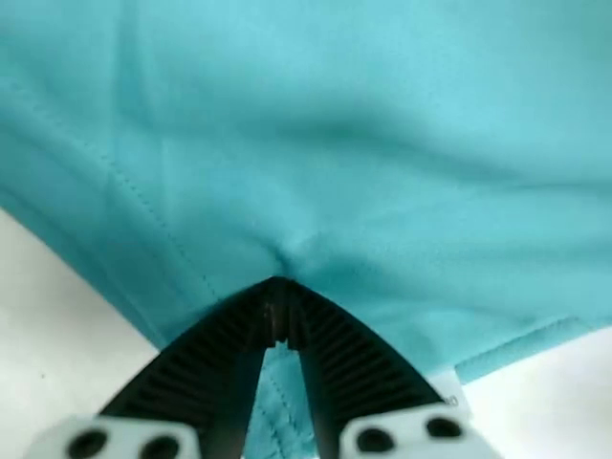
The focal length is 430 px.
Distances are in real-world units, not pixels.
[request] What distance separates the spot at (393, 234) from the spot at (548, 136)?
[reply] 4.8 centimeters
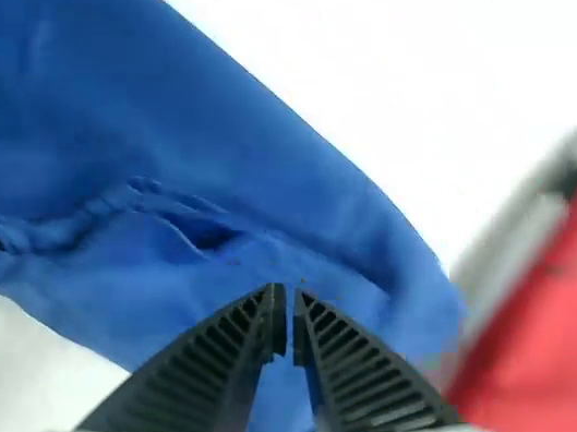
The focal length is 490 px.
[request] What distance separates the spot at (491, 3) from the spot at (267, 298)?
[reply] 17.9 centimeters
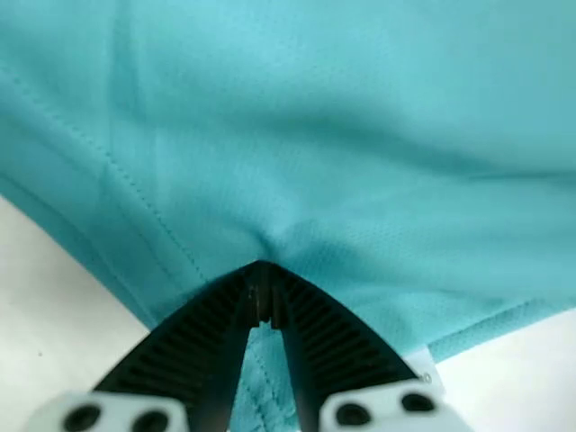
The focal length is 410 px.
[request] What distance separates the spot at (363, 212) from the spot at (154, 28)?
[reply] 7.2 centimeters
